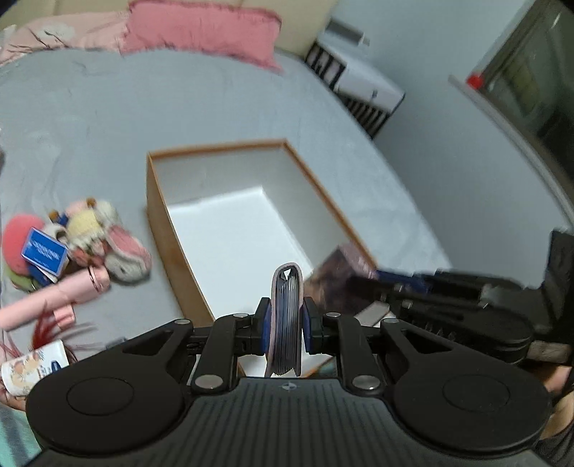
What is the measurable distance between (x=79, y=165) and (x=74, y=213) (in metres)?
0.18

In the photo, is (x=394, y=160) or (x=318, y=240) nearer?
(x=318, y=240)

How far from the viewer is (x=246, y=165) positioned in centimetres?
39.6

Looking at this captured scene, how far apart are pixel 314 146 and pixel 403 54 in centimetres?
124.1

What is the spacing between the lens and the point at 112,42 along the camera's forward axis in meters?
0.60

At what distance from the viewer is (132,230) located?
1.118 feet

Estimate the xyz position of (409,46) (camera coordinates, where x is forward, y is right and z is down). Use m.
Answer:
(1.201, 0.750, -1.180)

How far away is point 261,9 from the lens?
0.89 meters

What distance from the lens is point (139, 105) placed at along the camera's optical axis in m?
0.50

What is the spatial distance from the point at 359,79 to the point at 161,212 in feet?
3.99

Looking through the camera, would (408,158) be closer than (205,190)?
No

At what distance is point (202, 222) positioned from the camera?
393 mm

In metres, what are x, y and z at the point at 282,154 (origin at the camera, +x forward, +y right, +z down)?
(0.409, -0.008, -0.134)

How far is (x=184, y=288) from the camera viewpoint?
26.2 centimetres

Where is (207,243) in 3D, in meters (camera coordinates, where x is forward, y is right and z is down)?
(0.377, -0.115, 0.005)

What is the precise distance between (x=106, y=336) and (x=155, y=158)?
22.3 cm

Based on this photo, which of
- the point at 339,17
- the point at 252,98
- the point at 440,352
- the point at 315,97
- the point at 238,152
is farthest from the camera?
the point at 339,17

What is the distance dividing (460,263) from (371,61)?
1325 millimetres

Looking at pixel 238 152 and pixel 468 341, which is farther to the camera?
pixel 238 152

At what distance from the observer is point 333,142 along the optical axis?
0.73 metres

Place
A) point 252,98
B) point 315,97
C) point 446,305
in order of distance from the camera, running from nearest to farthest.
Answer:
point 446,305
point 252,98
point 315,97

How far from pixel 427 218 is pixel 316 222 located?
121.6cm

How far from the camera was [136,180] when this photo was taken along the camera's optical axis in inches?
15.35
